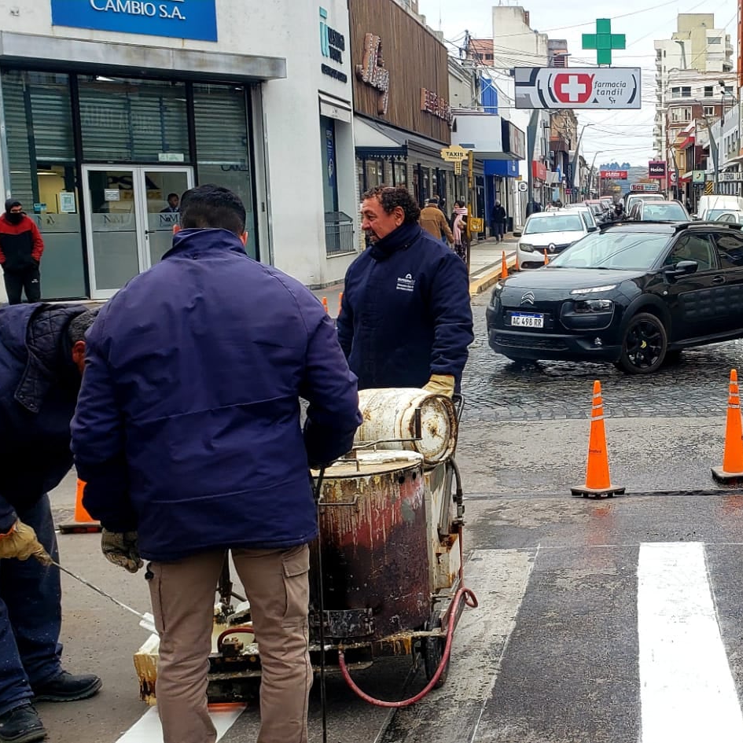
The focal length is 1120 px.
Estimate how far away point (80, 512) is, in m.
7.121
